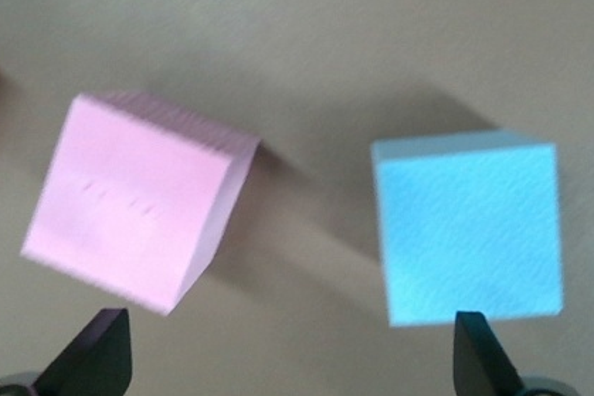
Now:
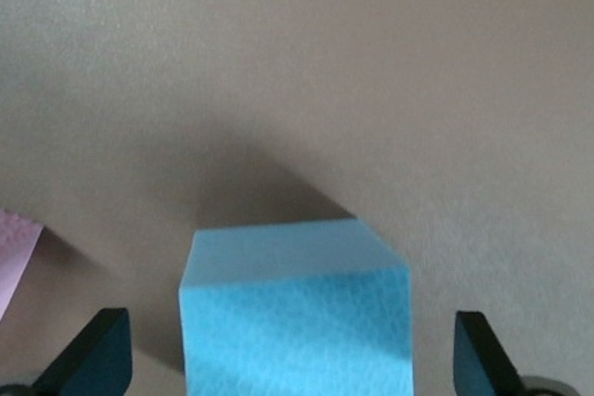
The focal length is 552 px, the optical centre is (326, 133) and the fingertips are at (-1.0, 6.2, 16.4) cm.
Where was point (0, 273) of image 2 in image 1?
[243, 164]
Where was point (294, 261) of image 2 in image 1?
[458, 151]
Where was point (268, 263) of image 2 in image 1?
[438, 152]
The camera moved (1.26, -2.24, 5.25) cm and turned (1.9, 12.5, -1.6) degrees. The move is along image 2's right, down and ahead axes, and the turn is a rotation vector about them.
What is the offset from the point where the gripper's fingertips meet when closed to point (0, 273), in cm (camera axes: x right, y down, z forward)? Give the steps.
Match in image 1: (243, 164)
Lens distortion: small
Corrected for the turn = (243, 164) rotated by (-1.9, -12.5, 1.6) degrees = (112, 181)
Parallax in x = 112 - 0 = 112 px
Pixels from centre = 112 - 326 = -214 px
Depth = (focal length * move right - pixels from centre * move ahead) / parallax = (552 * 1.26 - (-214) * 5.25) / 112 = (695.52 - (-1123.5)) / 112 = 1819.02 / 112 = 16.2 cm
Right of the camera = (x - centre x) * depth / focal length = (0 - 326) * 16.2 / 552 = -9.6 cm
Down from the camera = (y - centre y) * depth / focal length = (273 - 133) * 16.2 / 552 = 4.1 cm
From the fingertips = (right, down, depth) - fingertips = (-9.6, 4.1, 16.2) - (-1.0, 6.2, 16.4) = (-8.6, -2.1, -0.2) cm
Between the fingers? no
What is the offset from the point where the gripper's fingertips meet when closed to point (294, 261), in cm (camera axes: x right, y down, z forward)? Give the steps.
Match in image 1: (458, 151)
Lens distortion: small
Corrected for the turn = (458, 151) rotated by (-1.9, -12.5, 1.6) degrees = (334, 171)
Parallax in y = 171 - 261 = -90 px
Pixels from centre = 171 - 133 = 38 px
Depth = (focal length * move down - pixels from centre * move ahead) / parallax = (552 * (-2.24) - 38 * 5.25) / (-90) = (-1236.48 - 199.5) / (-90) = -1435.98 / (-90) = 16.0 cm
Right of the camera = (x - centre x) * depth / focal length = (294 - 326) * 16.0 / 552 = -0.9 cm
Down from the camera = (y - centre y) * depth / focal length = (261 - 133) * 16.0 / 552 = 3.7 cm
From the fingertips = (right, down, depth) - fingertips = (-0.9, 3.7, 16.0) - (-1.0, 6.2, 16.4) = (0.1, -2.5, -0.4) cm
Between the fingers? no
